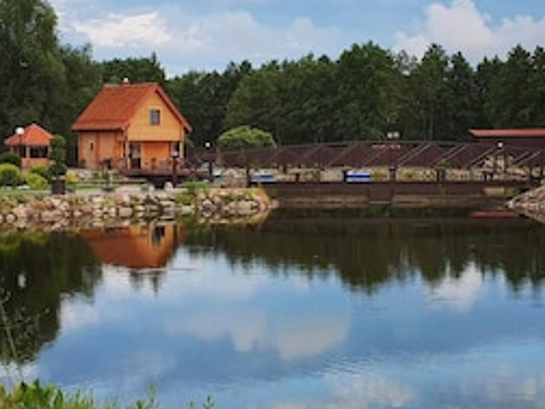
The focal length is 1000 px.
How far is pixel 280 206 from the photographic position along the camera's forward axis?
137 feet

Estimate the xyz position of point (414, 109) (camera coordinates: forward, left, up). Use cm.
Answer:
(7111, -1012, 679)

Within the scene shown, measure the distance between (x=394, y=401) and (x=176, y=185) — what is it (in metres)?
33.7

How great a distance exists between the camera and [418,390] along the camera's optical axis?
453 inches

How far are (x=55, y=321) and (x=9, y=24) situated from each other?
135 feet

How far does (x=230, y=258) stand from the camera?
78.1 ft

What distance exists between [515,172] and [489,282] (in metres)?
30.7

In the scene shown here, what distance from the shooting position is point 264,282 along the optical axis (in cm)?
2007

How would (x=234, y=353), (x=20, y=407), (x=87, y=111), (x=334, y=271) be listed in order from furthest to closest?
(x=87, y=111) > (x=334, y=271) > (x=234, y=353) > (x=20, y=407)

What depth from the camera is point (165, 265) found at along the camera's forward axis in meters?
22.4

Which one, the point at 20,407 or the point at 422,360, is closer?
the point at 20,407

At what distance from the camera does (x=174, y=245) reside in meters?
26.5

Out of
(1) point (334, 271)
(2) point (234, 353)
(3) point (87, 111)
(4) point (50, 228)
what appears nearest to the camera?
(2) point (234, 353)

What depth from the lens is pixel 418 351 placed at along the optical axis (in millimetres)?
13701

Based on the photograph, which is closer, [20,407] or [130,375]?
[20,407]

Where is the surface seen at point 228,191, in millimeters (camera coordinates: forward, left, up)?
(39353, 1731, 506)

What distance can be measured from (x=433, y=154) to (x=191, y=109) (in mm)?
28924

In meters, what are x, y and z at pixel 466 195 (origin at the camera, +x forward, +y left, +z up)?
(46.09, -8.98, 0.40)

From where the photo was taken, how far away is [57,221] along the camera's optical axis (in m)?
32.3

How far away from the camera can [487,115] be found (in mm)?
70263

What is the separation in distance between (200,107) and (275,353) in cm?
6203

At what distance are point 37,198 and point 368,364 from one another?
76.0ft

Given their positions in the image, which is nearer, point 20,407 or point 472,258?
point 20,407
